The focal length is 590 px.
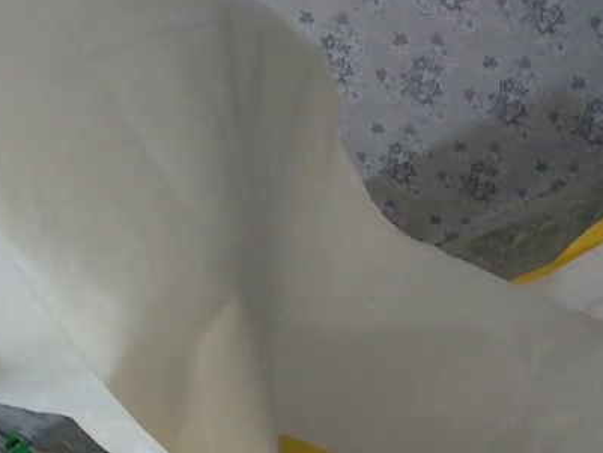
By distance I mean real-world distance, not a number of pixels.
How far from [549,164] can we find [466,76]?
13.6 cm

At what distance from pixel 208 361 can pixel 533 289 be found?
465 mm

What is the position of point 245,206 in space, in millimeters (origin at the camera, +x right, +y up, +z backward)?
(-6, 2, -63)

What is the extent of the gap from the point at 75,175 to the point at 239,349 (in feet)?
0.077

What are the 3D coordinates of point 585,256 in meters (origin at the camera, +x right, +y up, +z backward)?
(0.210, -0.023, -0.457)

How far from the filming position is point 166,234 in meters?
0.057

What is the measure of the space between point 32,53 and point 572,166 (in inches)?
25.32

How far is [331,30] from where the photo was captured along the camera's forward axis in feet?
1.770

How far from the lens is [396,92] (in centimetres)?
57.5

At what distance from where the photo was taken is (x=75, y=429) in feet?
2.634

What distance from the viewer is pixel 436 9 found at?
532 millimetres

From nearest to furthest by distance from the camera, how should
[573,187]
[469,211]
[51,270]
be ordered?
[51,270] → [573,187] → [469,211]

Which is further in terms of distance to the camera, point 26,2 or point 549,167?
point 549,167

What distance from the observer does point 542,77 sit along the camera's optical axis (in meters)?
0.570

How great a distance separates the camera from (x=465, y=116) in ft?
1.934

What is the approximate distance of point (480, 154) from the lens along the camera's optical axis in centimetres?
61.3

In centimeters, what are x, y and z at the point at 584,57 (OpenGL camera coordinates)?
(25.4, 15.2, -56.1)

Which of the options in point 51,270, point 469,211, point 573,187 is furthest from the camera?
point 469,211

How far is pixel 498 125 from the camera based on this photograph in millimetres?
596

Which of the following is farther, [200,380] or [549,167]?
[549,167]

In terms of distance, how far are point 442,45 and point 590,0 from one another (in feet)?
0.409

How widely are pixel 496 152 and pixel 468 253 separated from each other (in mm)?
105
